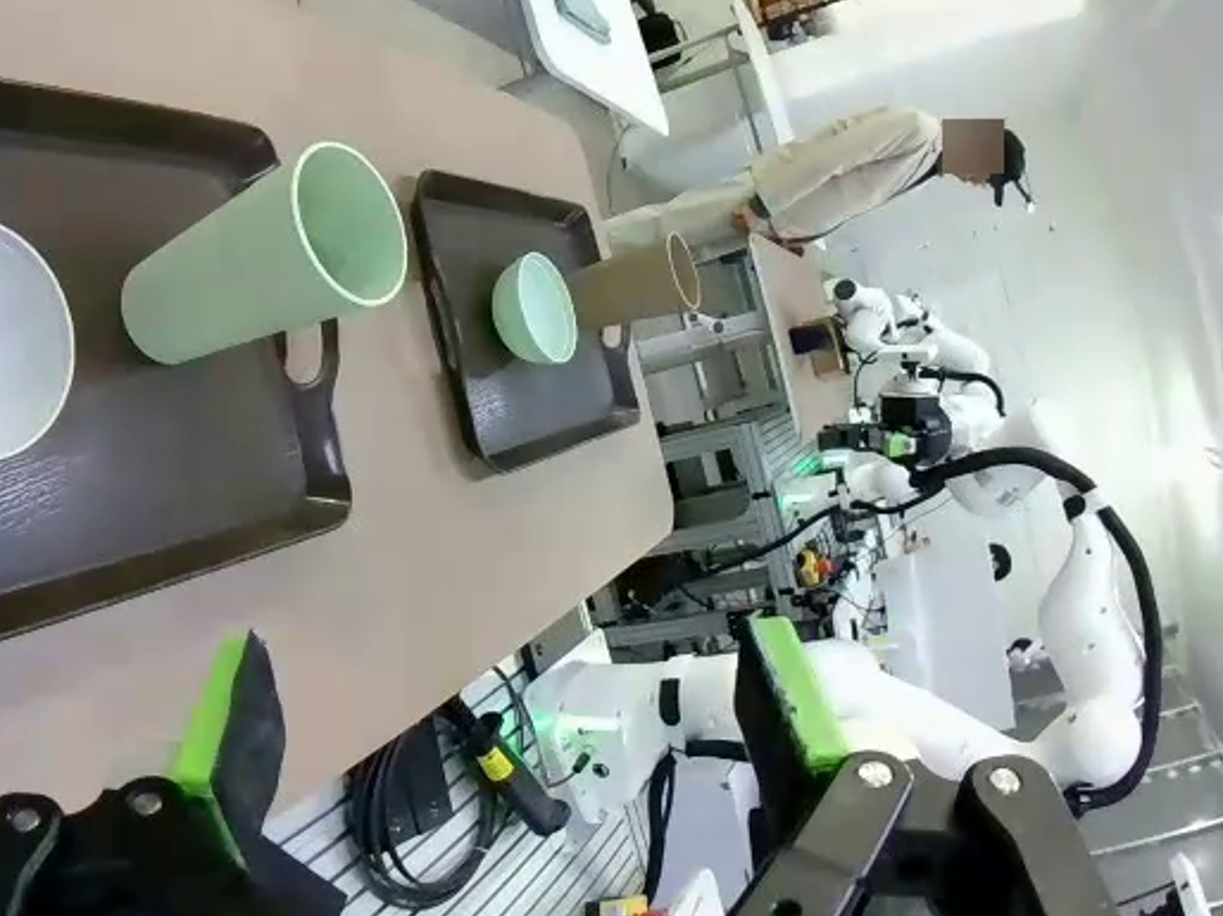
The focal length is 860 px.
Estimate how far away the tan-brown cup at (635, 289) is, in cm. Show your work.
Physical size ≈ 7.4 cm
Opposite edges: (626, 251), (642, 318)
Apparent size = √((642 - 626)² + (318 - 251)²) = 69 px
Depth = focal length × physical size / apparent size = 860 × 7.4 / 69 = 92.2 cm
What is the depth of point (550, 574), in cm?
84.7
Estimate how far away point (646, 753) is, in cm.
99.9
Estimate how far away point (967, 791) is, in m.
0.090
